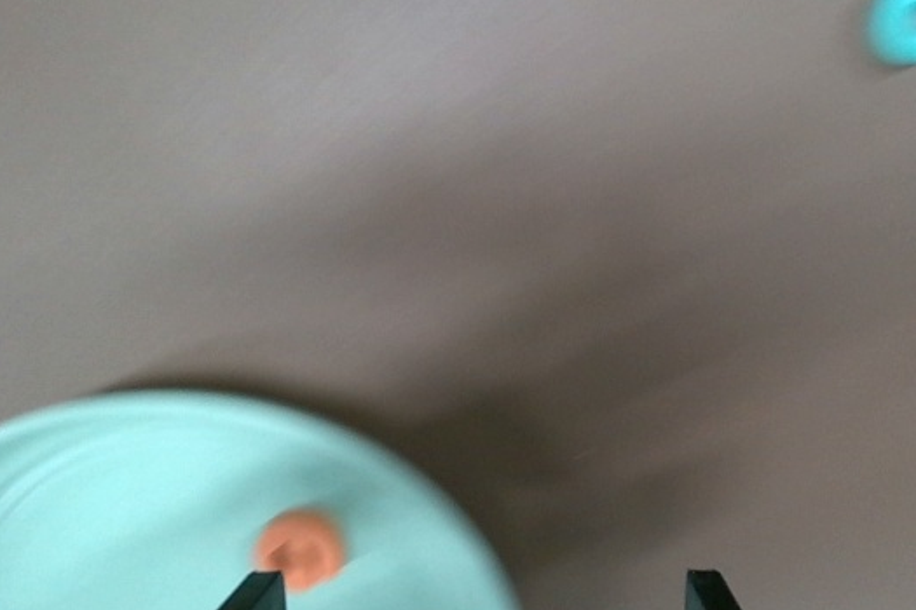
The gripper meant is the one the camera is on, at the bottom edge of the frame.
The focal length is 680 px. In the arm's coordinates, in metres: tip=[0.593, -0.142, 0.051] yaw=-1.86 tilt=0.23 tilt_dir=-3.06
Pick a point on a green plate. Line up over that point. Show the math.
Green plate: pixel (119, 509)
Going straight down, the gripper lands at: (483, 470)
Gap right in the picture ~ -0.111 m
Gap up in the picture ~ -0.002 m
Picture right, in the arm's axes = (cos(yaw), sin(yaw)) = (cos(-1.86), sin(-1.86)) = (-0.285, -0.958)
Picture up, in the arm's axes = (-sin(yaw), cos(yaw)) = (0.958, -0.285)
Move = gap right * picture right + gap up * picture up = -0.111 * (-0.285, -0.958) + (-0.002) * (0.958, -0.285) = (0.030, 0.107) m
Target = tip + move = (0.593, -0.142) + (0.030, 0.107) = (0.623, -0.035) m
Length of the move = sqrt(0.030**2 + 0.107**2) = 0.111 m
Lined up before the move (within 0.02 m)? 0.111 >= 0.02, so no
